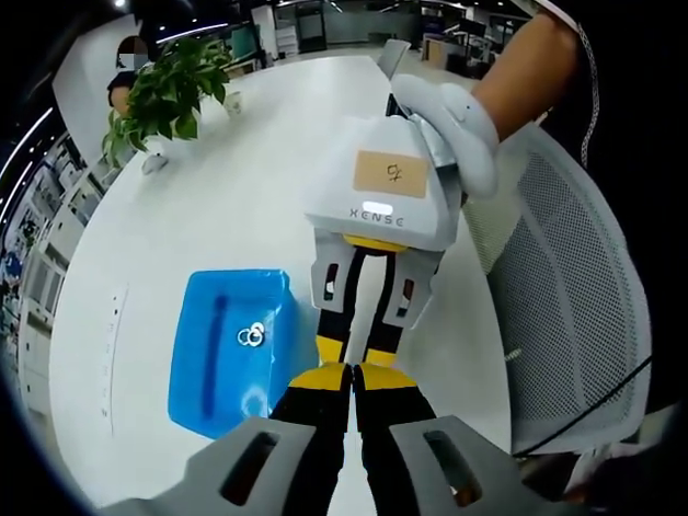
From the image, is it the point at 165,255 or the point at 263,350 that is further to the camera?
the point at 165,255

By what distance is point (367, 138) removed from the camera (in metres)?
0.080

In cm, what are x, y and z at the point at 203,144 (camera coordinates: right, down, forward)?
(-40.6, -32.6, 51.6)

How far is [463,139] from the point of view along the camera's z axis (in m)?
0.067

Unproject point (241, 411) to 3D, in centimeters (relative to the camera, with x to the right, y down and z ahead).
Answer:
(-10.8, 15.8, 18.4)

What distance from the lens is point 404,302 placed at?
5.90 inches

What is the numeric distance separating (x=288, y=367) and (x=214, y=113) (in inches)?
37.41

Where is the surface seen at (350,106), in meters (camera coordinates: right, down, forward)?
(0.013, -0.402, 0.522)

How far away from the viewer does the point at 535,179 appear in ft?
0.700

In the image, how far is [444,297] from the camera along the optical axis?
23.6 centimetres

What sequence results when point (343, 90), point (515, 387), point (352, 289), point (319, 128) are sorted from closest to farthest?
1. point (352, 289)
2. point (515, 387)
3. point (319, 128)
4. point (343, 90)

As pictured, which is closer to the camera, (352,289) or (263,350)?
(352,289)

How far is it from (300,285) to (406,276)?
5.79 inches

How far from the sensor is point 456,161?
0.250ft

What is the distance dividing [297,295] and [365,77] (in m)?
0.896

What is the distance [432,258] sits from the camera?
138 mm

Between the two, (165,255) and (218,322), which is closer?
(218,322)

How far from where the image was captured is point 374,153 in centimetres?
7.8

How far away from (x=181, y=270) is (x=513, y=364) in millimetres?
498

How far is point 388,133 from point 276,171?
1.147 feet

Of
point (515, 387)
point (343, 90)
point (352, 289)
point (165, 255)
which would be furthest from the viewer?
point (343, 90)

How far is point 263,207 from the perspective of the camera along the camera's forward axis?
335mm

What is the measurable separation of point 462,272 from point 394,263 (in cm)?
14.9
